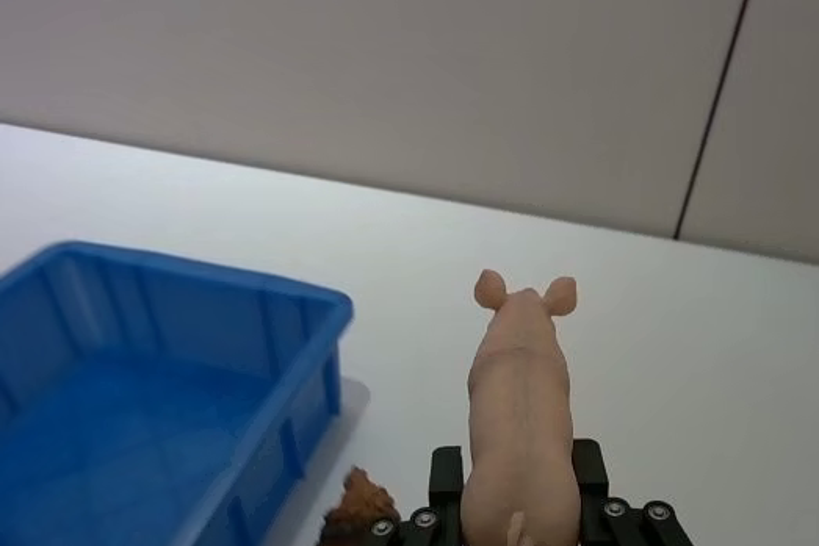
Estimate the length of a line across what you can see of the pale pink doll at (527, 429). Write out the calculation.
Physical size ~ 2.7 cm
Edges: (469, 426), (572, 432)
Size in pixels = sqrt((572 - 469)**2 + (432 - 426)**2) = 103 px
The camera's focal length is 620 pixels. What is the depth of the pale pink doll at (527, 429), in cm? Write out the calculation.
Depth = focal length * physical size / size in pixels = 620 * 2.7 / 103 = 16.3 cm
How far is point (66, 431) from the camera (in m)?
0.325
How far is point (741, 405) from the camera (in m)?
0.395
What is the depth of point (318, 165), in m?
0.589
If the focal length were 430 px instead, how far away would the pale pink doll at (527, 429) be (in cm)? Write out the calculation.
Depth = focal length * physical size / size in pixels = 430 * 2.7 / 103 = 11.3 cm
